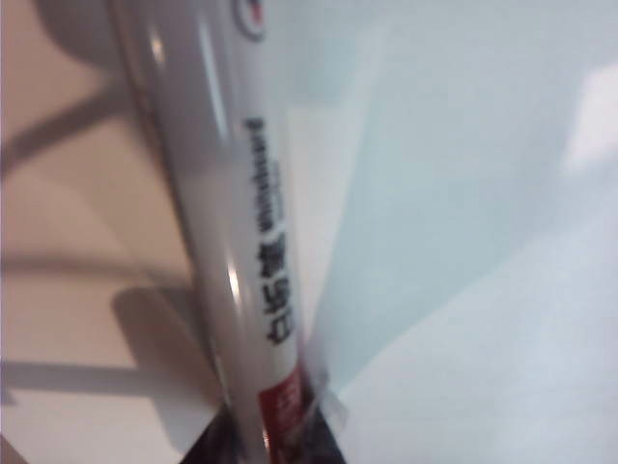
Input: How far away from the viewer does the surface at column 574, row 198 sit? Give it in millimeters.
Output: Looks like 71 mm.
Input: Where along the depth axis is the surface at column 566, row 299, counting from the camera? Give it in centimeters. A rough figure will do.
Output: The surface at column 566, row 299 sits about 8 cm away.
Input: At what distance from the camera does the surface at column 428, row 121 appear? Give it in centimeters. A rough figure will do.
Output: About 6 cm.
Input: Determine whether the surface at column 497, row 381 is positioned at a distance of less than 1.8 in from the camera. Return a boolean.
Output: false
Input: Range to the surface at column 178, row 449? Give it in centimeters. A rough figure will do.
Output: 12 cm, roughly.
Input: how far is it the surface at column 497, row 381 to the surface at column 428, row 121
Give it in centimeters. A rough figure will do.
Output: The distance is about 7 cm.
